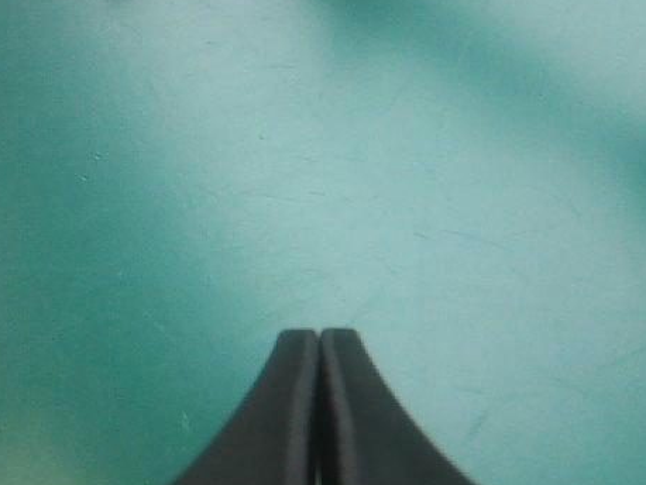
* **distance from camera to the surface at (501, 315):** 0.354 m.
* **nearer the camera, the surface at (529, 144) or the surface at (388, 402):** The surface at (388, 402).
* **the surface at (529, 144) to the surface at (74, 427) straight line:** 0.272 m.
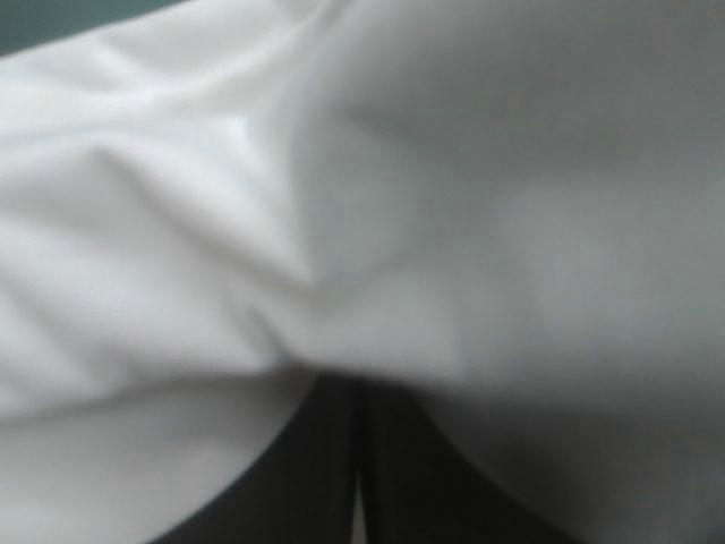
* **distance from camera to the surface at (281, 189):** 0.127 m.
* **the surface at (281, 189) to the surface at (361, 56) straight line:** 0.037 m.
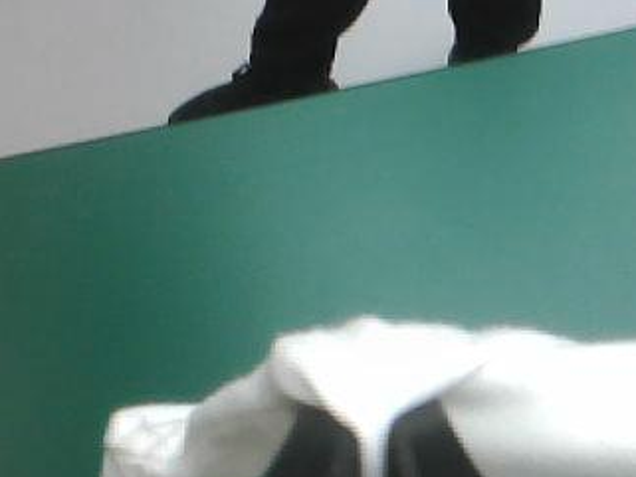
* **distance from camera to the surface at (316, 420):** 0.106 m.
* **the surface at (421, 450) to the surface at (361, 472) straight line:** 0.007 m.
